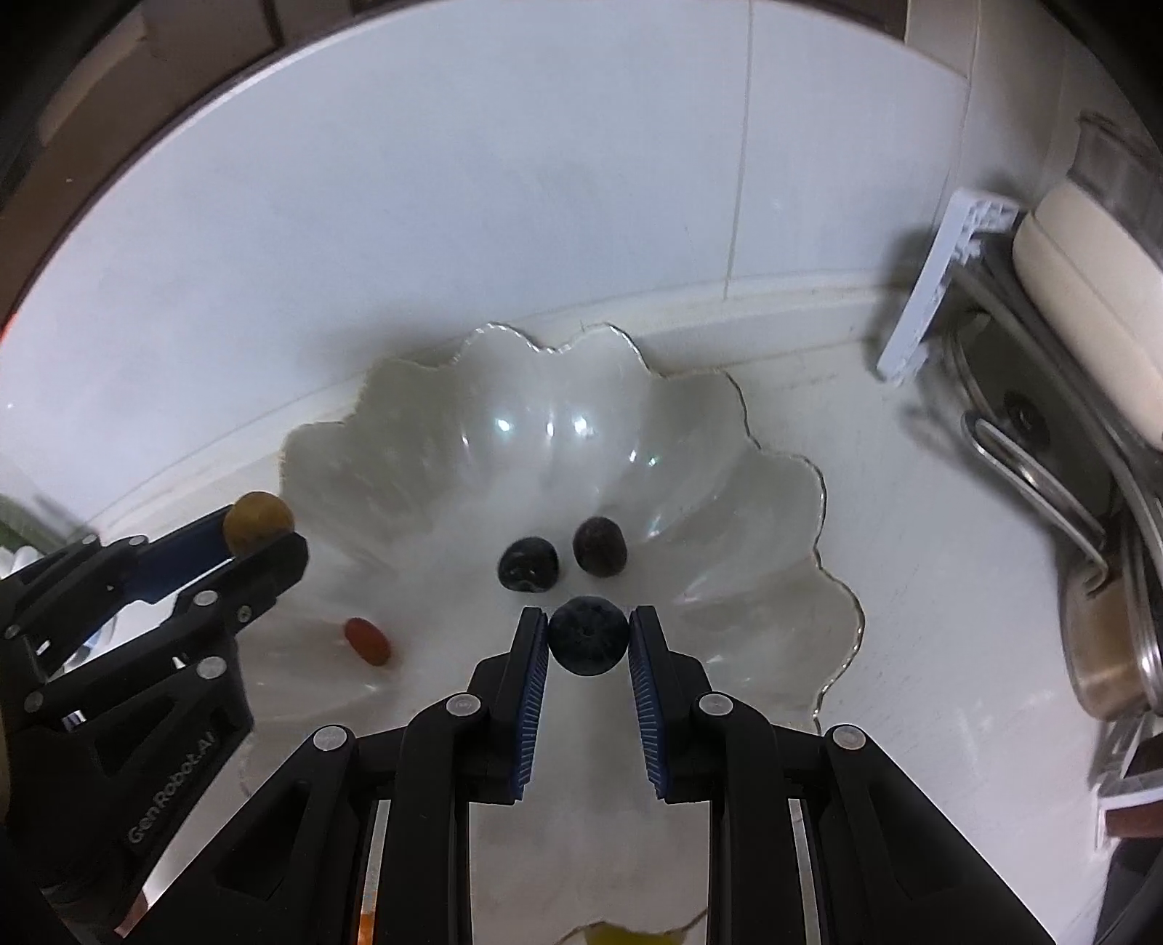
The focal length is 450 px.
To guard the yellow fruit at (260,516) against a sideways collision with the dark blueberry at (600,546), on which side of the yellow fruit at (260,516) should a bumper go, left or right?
right
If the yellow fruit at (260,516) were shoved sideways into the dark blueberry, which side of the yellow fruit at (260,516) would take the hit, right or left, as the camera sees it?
right
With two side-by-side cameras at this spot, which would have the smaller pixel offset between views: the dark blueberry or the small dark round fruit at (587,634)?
the dark blueberry
